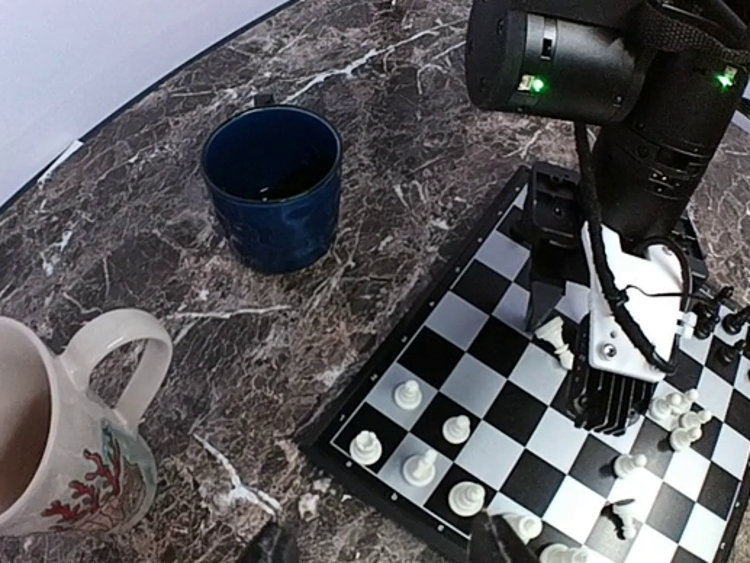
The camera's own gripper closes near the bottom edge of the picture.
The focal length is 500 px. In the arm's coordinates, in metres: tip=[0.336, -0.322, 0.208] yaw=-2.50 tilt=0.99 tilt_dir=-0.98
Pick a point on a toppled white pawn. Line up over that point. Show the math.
Toppled white pawn: at (364, 446)
Going straight down, the gripper lands at: (359, 555)
Error right in the picture ≈ 0.002 m
Error up in the picture ≈ 0.061 m
Picture right, in the arm's axes = (cos(yaw), sin(yaw)) = (cos(-2.50), sin(-2.50)) = (-0.801, -0.598)
Picture up, in the arm's axes = (-sin(yaw), cos(yaw)) = (0.598, -0.801)
Move = error right × picture right + error up × picture up = 0.002 × (-0.801, -0.598) + 0.061 × (0.598, -0.801) = (0.035, -0.050) m
Target = tip + move = (0.336, -0.322) + (0.035, -0.050) = (0.371, -0.372) m
Length of the move = √(0.035² + (-0.050)²) = 0.061 m
Lined up already (within 0.02 m)? 0.061 ≥ 0.02, so no
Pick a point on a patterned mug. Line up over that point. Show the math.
Patterned mug: at (26, 453)
Going straight down, the gripper lands at: (359, 555)
Error right in the picture ≈ -0.194 m
Error up in the picture ≈ 0.034 m
Picture right, in the arm's axes = (cos(yaw), sin(yaw)) = (cos(-2.50), sin(-2.50)) = (-0.801, -0.598)
Picture up, in the arm's axes = (-sin(yaw), cos(yaw)) = (0.598, -0.801)
Move = error right × picture right + error up × picture up = -0.194 × (-0.801, -0.598) + 0.034 × (0.598, -0.801) = (0.176, 0.089) m
Target = tip + move = (0.336, -0.322) + (0.176, 0.089) = (0.512, -0.233) m
Length of the move = √(0.176² + 0.089²) = 0.197 m
Lined up already (within 0.02 m)? 0.197 ≥ 0.02, so no
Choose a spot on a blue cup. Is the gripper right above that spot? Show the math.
Blue cup: at (272, 160)
Going straight down, the gripper lands at: (359, 555)
Error right in the picture ≈ -0.066 m
Error up in the picture ≈ 0.255 m
Picture right, in the arm's axes = (cos(yaw), sin(yaw)) = (cos(-2.50), sin(-2.50)) = (-0.801, -0.598)
Picture up, in the arm's axes = (-sin(yaw), cos(yaw)) = (0.598, -0.801)
Move = error right × picture right + error up × picture up = -0.066 × (-0.801, -0.598) + 0.255 × (0.598, -0.801) = (0.205, -0.165) m
Target = tip + move = (0.336, -0.322) + (0.205, -0.165) = (0.541, -0.487) m
Length of the move = √(0.205² + (-0.165)²) = 0.263 m
Lined up (within 0.02 m)? 0.263 ≥ 0.02, so no
